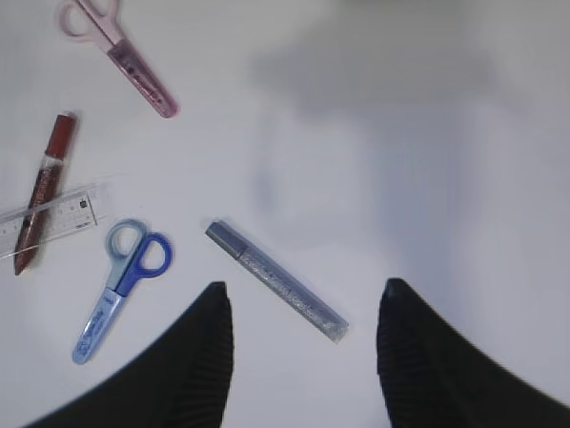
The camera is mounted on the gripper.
Query: Gripper yanks the pink scissors near (105, 32) sideways, camera view: which way does it go, left or right?
Result: right
Query: Taking max over x of the image's centre point and the pink scissors near (105, 32), which would be picked, the centre or the object?
Result: the centre
Query: Suppose a haze effect is added that grows stronger toward the top of the picture; which of the pink scissors near (105, 32) or the blue scissors near (128, 271) looks hazier?
Result: the pink scissors
